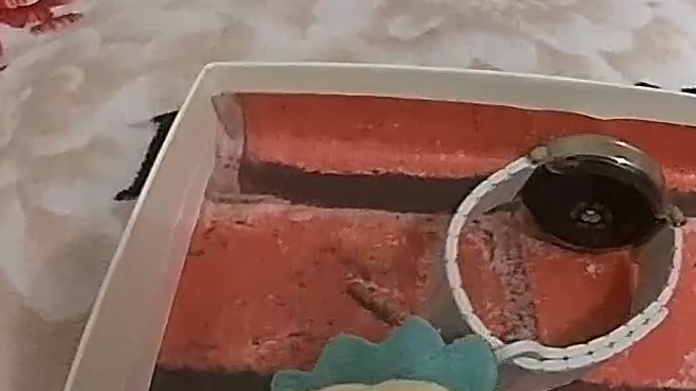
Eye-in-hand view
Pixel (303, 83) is 2.6 centimetres above the bed.
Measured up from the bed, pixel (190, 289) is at 0.0 centimetres.
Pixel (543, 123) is 1.7 centimetres above the bed.
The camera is 14.1 centimetres above the bed.
